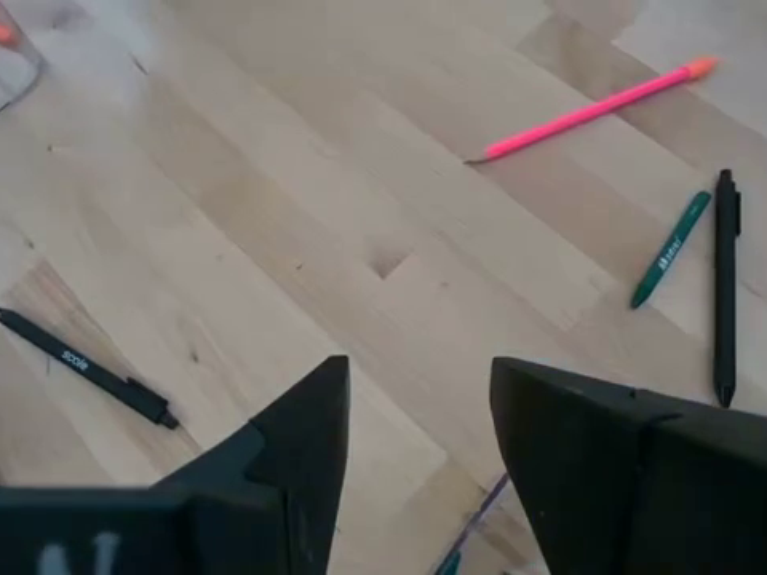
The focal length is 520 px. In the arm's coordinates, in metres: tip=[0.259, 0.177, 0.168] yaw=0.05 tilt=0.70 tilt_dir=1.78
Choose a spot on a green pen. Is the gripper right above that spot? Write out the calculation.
Green pen: at (686, 224)
Where the gripper would land: (438, 431)
Gap right in the image ≈ 0.153 m
Gap up in the image ≈ 0.120 m
Image right, in the arm's axes = (cos(yaw), sin(yaw)) = (cos(0.05), sin(0.05)) = (0.999, 0.050)
Image up, in the arm's axes = (-sin(yaw), cos(yaw)) = (-0.050, 0.999)
Move = gap right · image right + gap up · image up = 0.153 · (0.999, 0.050) + 0.120 · (-0.050, 0.999) = (0.147, 0.128) m
Goal = tip + move = (0.259, 0.177) + (0.147, 0.128) = (0.406, 0.305) m
Length of the move = √(0.147² + 0.128²) = 0.195 m
Lined up (within 0.02 m)? 0.195 ≥ 0.02, so no
